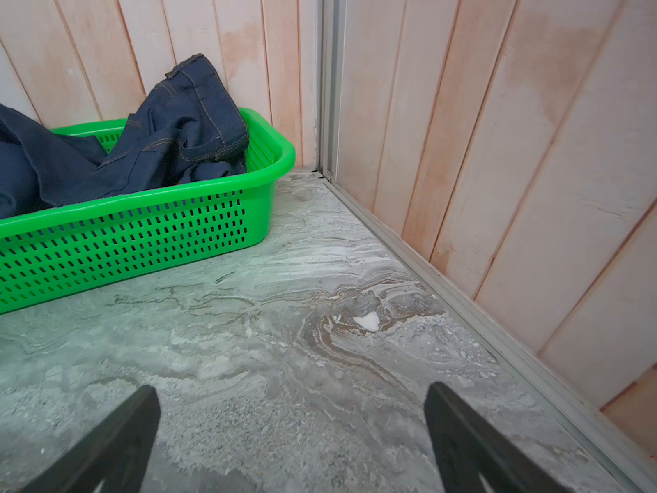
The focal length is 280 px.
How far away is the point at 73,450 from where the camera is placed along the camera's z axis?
0.194ft

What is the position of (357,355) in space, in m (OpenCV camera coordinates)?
(0.021, 0.078, 0.219)

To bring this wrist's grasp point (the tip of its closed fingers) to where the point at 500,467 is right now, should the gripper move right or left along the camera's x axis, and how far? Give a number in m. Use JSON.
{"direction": "right", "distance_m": 0.053}

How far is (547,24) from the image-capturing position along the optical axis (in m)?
0.228

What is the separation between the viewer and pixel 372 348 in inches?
8.85

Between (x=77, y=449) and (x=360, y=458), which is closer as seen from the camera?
(x=77, y=449)

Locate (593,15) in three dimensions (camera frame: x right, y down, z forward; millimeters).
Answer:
(172, -142, 207)

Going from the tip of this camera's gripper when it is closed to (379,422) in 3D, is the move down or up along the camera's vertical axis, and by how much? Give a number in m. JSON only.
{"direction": "down", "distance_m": 0.056}

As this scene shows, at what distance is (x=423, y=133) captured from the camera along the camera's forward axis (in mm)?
348

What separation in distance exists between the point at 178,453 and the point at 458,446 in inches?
6.37

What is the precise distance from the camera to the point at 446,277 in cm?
36.5

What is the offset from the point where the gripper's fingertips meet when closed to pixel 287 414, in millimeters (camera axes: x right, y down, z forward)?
(-13, 55, 88)

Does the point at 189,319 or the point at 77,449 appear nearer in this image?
the point at 77,449

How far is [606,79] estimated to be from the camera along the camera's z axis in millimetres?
210

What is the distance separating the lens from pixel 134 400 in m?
0.076

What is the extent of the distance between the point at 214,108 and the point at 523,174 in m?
0.354

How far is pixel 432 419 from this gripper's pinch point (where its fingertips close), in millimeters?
49

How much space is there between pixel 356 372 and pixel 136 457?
156 millimetres

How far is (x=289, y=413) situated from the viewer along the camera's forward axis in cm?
18.3

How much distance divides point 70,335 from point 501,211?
0.406 meters

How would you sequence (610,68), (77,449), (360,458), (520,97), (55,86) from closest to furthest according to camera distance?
1. (77,449)
2. (360,458)
3. (610,68)
4. (520,97)
5. (55,86)

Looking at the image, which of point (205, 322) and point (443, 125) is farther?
point (443, 125)

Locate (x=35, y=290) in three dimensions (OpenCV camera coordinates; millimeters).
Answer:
(-262, 37, 213)

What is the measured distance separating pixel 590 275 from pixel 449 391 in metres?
0.223

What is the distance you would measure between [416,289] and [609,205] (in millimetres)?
140

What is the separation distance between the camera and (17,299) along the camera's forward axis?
0.690ft

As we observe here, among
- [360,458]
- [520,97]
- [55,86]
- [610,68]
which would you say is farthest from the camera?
[55,86]
